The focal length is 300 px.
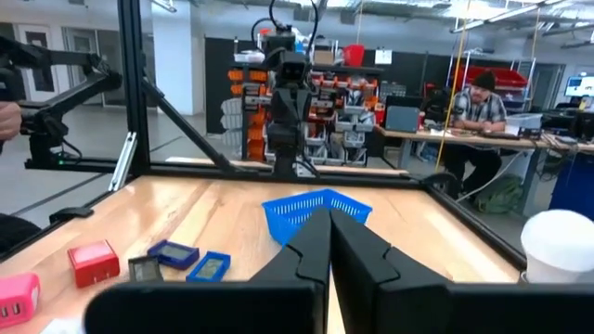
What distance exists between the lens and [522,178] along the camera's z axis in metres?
2.567

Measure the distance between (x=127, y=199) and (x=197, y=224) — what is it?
0.183 m

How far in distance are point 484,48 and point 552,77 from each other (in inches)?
34.72

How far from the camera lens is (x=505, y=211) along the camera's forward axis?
8.525 ft

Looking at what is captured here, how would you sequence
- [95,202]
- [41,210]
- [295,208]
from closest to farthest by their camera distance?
[295,208] → [95,202] → [41,210]

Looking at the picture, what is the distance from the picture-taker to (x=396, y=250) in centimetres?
7.1

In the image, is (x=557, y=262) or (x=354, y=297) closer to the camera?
(x=354, y=297)

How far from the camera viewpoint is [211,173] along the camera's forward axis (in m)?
0.747

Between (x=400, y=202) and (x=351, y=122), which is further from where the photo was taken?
(x=351, y=122)

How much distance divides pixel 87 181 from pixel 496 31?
504.9 cm

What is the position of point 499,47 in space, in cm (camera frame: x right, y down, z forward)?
(266.2, -160.4, 396.0)

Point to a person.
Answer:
(478, 102)

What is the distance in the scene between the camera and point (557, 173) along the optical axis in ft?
8.513

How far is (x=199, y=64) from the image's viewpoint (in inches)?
173.24

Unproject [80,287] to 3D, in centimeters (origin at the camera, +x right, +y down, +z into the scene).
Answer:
(-25.6, 13.9, 35.0)

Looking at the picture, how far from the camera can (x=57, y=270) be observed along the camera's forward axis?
378 millimetres

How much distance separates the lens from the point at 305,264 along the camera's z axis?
6.5 centimetres

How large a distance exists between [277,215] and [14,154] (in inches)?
154.34
